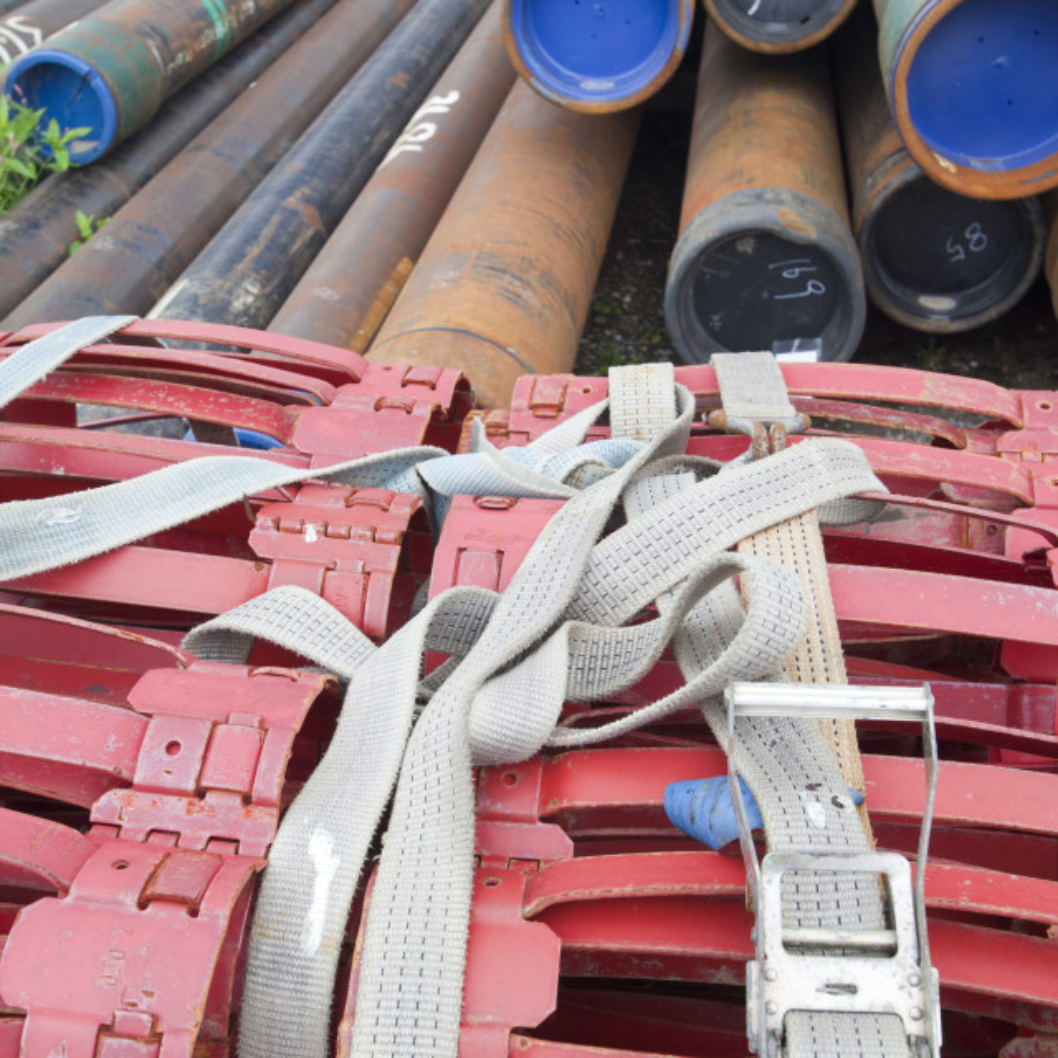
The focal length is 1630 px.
Camera distance of the woven nylon strap at (496, 729)? Answer in a sentence. Answer: Along the camera's viewing axis, the woven nylon strap at (496, 729) is 92.2 centimetres out.
How wide does the brown pipe at (764, 212) measure? Answer in a sentence. Answer: The span of the brown pipe at (764, 212) from edge to edge is 21.6 centimetres.
From the camera, how far is the metal buckle at (827, 951)? Answer in a sentence. Answer: The image puts the metal buckle at (827, 951) at a depth of 85.1 centimetres.
